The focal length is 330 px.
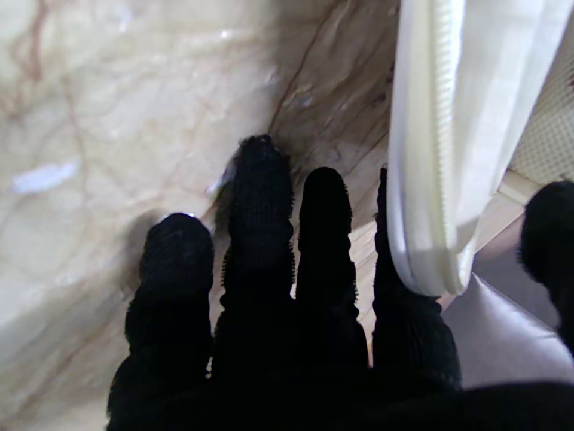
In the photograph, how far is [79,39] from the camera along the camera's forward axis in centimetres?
6.8

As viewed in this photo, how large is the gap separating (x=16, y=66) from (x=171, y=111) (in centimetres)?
3.1

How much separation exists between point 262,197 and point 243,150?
0.017 metres

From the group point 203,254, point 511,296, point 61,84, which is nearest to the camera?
point 61,84

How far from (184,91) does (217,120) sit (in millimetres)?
13

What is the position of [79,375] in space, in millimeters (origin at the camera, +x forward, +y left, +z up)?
(129, 79, -61)

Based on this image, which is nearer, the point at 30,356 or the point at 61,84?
the point at 61,84

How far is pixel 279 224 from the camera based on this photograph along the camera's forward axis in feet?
0.334

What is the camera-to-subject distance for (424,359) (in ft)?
0.276

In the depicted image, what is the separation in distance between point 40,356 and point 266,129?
0.106m

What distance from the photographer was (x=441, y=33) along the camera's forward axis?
0.058 meters

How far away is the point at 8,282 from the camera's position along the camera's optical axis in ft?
0.298

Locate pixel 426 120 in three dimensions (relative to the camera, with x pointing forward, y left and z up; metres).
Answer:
(0.066, -0.029, 0.020)

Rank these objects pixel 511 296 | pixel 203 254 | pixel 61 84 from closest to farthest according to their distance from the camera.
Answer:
pixel 61 84
pixel 203 254
pixel 511 296

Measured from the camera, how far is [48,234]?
0.089 m

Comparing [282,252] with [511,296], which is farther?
[511,296]

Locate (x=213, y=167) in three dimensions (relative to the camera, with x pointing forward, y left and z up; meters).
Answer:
(0.105, 0.023, 0.015)

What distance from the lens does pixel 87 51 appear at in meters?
0.070

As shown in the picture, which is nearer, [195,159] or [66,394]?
[195,159]

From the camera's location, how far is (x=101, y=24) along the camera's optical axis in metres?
0.068

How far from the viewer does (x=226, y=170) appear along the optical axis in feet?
0.357

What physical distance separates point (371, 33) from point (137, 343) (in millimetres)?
116

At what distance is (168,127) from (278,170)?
3.4 centimetres
